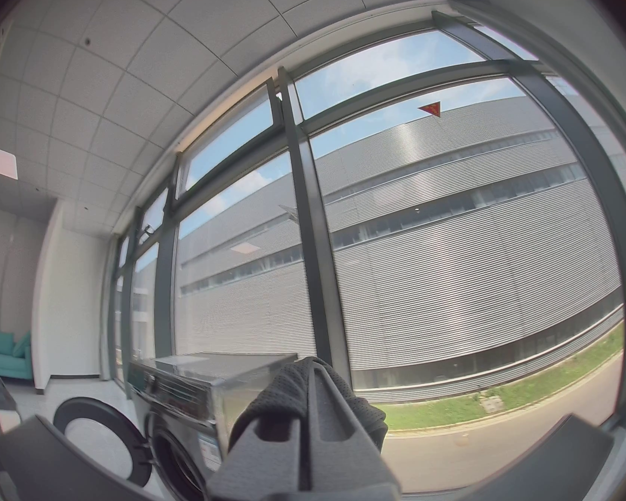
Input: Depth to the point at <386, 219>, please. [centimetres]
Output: Approximately 81.6 centimetres.
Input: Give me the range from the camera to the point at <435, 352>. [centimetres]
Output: Approximately 59.9 centimetres.
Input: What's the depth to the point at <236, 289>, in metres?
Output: Approximately 1.145 metres.
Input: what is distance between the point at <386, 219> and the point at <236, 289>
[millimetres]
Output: Approximately 936 millimetres.
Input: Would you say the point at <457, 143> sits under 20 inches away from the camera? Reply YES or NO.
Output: NO.
